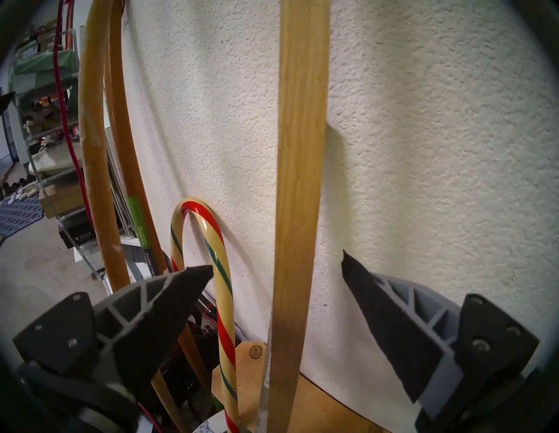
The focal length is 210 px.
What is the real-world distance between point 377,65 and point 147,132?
41.5cm

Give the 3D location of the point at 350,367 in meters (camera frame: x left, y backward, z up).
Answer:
(-0.097, -0.252, -0.205)

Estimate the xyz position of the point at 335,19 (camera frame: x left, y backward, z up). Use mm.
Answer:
(-35, -107, 114)

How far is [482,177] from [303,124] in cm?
9.9

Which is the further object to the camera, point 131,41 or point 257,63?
point 131,41

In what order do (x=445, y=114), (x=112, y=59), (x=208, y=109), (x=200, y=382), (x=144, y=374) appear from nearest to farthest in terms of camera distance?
(x=144, y=374) < (x=445, y=114) < (x=208, y=109) < (x=112, y=59) < (x=200, y=382)

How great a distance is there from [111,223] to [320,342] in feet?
0.975

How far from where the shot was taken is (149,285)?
3.08 inches

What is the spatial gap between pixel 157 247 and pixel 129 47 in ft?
1.173

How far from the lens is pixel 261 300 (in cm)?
34.1

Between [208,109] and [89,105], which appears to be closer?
[89,105]

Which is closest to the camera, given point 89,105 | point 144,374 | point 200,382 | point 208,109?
point 144,374

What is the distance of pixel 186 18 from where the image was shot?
7.27 inches

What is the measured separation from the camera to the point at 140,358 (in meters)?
0.062

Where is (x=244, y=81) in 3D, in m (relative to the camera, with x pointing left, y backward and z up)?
(0.027, -0.173, 0.112)

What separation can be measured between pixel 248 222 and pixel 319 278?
0.108m

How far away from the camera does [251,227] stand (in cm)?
26.7

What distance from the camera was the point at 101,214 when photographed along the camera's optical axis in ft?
0.643

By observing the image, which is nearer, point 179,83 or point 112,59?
point 179,83

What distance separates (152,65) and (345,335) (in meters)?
0.440

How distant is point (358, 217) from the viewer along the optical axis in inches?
6.16

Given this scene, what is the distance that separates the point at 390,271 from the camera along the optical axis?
15.6 cm

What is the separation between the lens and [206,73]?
200 millimetres
